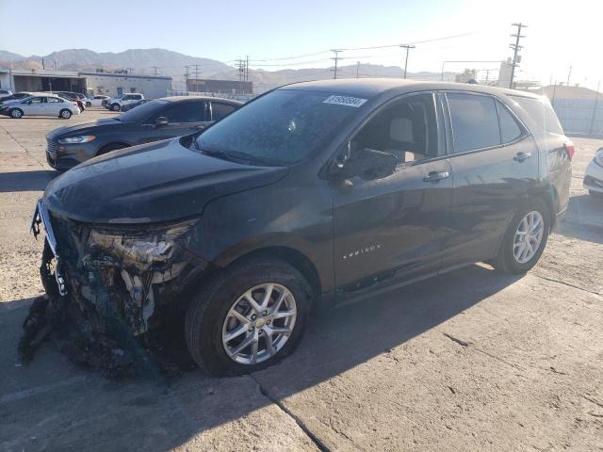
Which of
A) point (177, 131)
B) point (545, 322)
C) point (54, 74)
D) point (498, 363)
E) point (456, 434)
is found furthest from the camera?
point (54, 74)

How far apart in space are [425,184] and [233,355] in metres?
1.93

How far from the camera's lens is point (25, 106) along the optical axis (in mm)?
30016

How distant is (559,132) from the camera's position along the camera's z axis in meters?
5.29

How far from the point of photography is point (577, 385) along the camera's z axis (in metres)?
3.25

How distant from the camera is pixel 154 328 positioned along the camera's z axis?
2.85 meters

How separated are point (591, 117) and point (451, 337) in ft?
131

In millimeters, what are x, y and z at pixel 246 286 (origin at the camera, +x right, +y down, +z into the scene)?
(-333, 367, 2957)

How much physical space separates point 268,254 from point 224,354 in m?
0.68

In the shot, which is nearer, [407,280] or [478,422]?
[478,422]

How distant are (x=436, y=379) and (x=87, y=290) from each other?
2.31m

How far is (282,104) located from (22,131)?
18.9 metres

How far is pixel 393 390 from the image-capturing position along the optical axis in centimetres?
310

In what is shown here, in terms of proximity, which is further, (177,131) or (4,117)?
(4,117)

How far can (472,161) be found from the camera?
4.18 m

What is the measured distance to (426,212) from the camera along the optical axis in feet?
12.5

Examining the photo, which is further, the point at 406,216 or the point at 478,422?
the point at 406,216

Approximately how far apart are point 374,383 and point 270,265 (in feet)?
3.37

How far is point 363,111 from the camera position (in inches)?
140

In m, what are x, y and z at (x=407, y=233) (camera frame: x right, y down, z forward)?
(0.81, 0.05, 3.73)

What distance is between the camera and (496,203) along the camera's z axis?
439 centimetres

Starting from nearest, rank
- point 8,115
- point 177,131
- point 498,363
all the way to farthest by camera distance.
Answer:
point 498,363
point 177,131
point 8,115

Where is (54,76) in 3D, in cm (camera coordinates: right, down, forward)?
(-3271, -1975, 6469)
